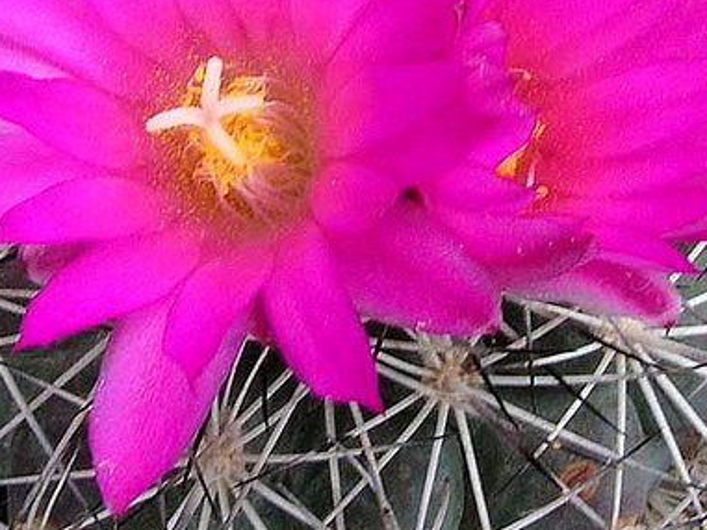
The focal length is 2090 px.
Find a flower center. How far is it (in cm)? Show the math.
Pixel: (240, 143)
Edges: (188, 84), (295, 208)
Span in pixels = √((295 - 188)² + (208 - 84)²) = 164 px
Physical span ≈ 1.1 cm
Depth = focal length · physical span / span in pixels = 2090 · 1.1 / 164 = 14.0 cm
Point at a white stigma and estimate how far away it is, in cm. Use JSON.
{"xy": [210, 113], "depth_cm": 13.5}
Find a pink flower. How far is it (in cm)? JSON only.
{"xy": [210, 97], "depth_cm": 13.6}
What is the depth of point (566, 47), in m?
0.14
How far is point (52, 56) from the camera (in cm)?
14.1
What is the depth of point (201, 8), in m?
0.14
